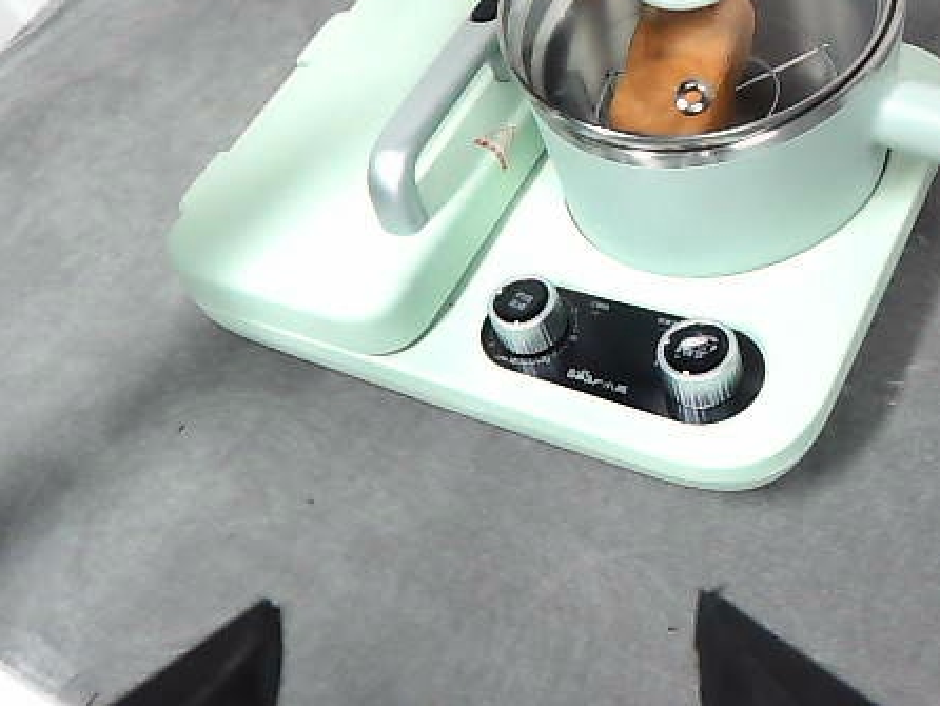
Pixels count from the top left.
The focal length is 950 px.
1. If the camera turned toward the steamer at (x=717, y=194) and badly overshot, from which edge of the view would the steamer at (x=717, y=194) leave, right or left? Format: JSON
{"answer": "left"}
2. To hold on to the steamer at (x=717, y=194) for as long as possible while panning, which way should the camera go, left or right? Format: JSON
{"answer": "right"}
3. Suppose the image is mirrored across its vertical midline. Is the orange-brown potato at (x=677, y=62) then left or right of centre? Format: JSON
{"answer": "left"}
